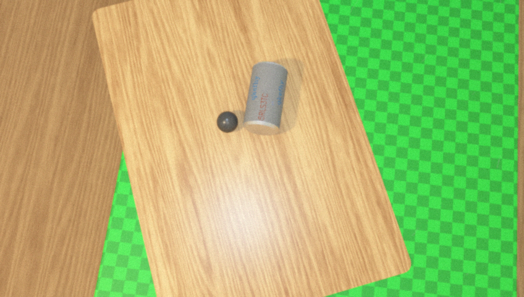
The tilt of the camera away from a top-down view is 17 degrees.
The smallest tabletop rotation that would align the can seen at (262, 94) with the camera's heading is 9 degrees.
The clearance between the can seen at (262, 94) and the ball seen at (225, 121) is 1.2 cm.
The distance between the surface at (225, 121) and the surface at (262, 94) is 8.3 cm.
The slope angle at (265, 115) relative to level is 10 degrees.
